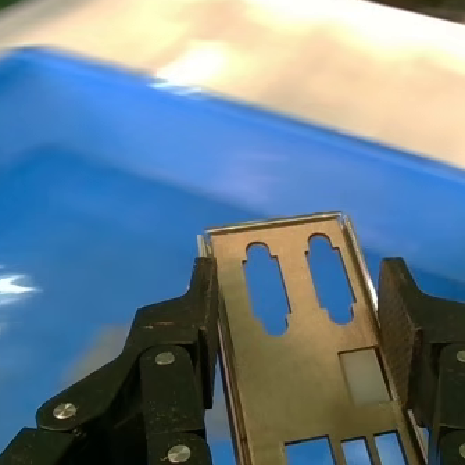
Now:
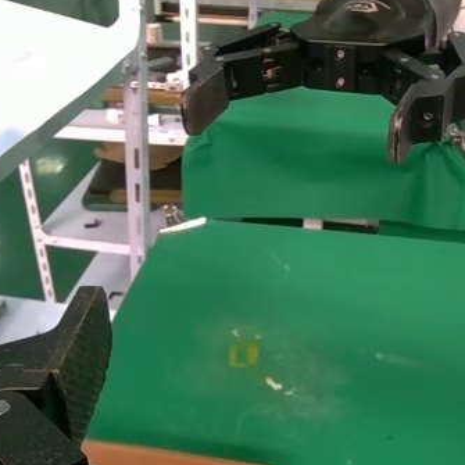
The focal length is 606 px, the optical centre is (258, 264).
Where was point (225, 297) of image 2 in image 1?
out of view
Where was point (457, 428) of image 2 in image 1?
out of view
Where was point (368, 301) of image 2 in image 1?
out of view
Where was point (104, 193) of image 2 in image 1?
hidden
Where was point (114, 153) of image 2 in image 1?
hidden
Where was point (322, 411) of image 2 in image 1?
out of view
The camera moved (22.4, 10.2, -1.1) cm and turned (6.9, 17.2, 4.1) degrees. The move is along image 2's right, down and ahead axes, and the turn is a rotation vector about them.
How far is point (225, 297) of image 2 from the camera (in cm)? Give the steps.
Same point in image 1: out of view, so can't triangulate
Depth ≈ 77.1 cm
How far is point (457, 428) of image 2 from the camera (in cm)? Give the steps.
Same point in image 1: out of view, so can't triangulate
Depth ≈ 60.7 cm
